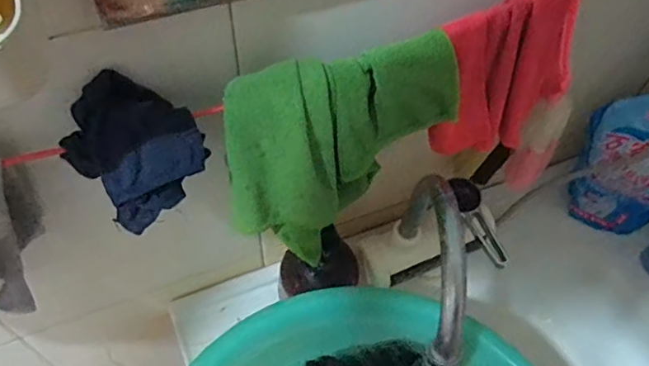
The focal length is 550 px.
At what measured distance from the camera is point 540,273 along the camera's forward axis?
2.291ft

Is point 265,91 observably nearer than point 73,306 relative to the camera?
Yes

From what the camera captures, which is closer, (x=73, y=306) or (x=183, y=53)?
(x=183, y=53)

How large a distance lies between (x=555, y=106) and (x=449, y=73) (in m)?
0.17

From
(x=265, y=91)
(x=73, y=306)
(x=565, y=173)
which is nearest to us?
(x=265, y=91)

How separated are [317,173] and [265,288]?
0.27m

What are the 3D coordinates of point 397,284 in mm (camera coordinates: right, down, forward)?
(76, 106, 571)

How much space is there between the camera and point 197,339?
588 mm

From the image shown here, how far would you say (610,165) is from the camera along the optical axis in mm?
631

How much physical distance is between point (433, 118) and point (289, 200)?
12.3 cm

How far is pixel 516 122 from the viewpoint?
0.48 meters

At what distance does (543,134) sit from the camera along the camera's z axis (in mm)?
516

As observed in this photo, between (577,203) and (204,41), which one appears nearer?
(204,41)

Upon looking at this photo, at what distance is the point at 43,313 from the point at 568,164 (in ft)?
1.98

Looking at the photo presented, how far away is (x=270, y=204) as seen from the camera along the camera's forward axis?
1.317 ft

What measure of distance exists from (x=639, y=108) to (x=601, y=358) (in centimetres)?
30.3

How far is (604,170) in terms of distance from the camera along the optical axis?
638 millimetres

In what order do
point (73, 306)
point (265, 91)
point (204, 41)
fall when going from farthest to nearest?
point (73, 306), point (204, 41), point (265, 91)

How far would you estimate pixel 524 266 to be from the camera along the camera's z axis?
70.3 cm

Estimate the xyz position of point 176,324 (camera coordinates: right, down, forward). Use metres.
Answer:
(-0.159, 0.152, 0.596)

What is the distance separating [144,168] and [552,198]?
53.9cm

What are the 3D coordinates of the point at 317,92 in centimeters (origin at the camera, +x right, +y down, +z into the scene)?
(-0.4, -5.8, 35.3)

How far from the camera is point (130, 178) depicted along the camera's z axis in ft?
1.05
